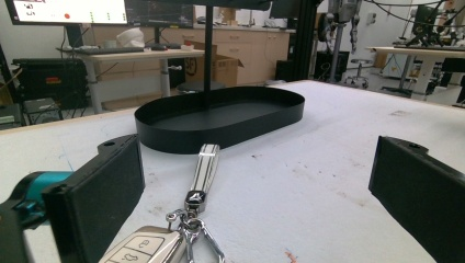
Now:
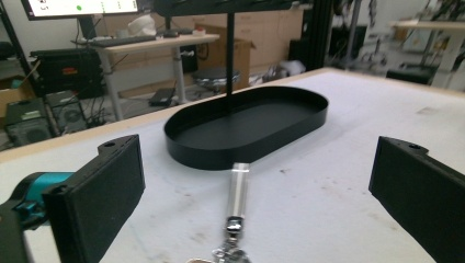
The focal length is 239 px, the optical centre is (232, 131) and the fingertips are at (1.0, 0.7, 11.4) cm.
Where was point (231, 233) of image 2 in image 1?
[190, 205]
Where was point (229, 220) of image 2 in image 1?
[190, 194]
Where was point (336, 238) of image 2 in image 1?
[302, 212]
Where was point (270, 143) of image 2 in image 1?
[244, 131]
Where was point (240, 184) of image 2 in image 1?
[207, 164]
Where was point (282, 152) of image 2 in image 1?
[255, 141]
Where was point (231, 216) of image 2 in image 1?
[193, 190]
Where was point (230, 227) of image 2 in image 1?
[190, 199]
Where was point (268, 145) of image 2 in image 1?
[242, 133]
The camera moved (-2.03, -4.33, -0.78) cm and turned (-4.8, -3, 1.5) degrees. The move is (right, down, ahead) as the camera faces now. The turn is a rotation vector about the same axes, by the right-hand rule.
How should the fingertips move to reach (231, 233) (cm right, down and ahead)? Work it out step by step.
Match in image 1: (190, 205)
Lens distortion: small
Without the rotation = (190, 205) rotated by (4.8, 3, -1.5) degrees = (205, 184)
Shift in y = 184 - 233 = -49 px
Pixels from centre = 184 - 131 = 53 px
Depth = (focal length * move down - pixels from centre * move ahead) / shift = (239 * (-4.33) - 53 * (-0.78)) / (-49) = (-1034.87 - (-41.34)) / (-49) = -993.53 / (-49) = 20.3 cm
Right of the camera = (x - centre x) * depth / focal length = (231 - 232) * 20.3 / 239 = -0.1 cm
Down from the camera = (y - centre y) * depth / focal length = (233 - 131) * 20.3 / 239 = 8.7 cm
From the fingertips = (right, down, depth) - fingertips = (-0.1, 8.7, 20.3) - (1.0, 0.7, 11.4) = (-1.1, 8.0, 8.9) cm
Between the fingers? no
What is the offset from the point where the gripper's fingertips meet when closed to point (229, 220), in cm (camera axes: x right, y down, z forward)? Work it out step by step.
Match in image 1: (190, 194)
Lens distortion: small
Without the rotation = (190, 194) rotated by (4.8, 3, -1.5) degrees = (205, 173)
Shift in y = 173 - 220 = -47 px
Pixels from centre = 173 - 131 = 42 px
Depth = (focal length * move down - pixels from centre * move ahead) / shift = (239 * (-4.33) - 42 * (-0.78)) / (-47) = (-1034.87 - (-32.76)) / (-47) = -1002.11 / (-47) = 21.3 cm
Right of the camera = (x - centre x) * depth / focal length = (229 - 232) * 21.3 / 239 = -0.3 cm
Down from the camera = (y - centre y) * depth / focal length = (220 - 131) * 21.3 / 239 = 7.9 cm
From the fingertips = (right, down, depth) - fingertips = (-0.3, 7.9, 21.3) - (1.0, 0.7, 11.4) = (-1.3, 7.2, 9.9) cm
Between the fingers? no
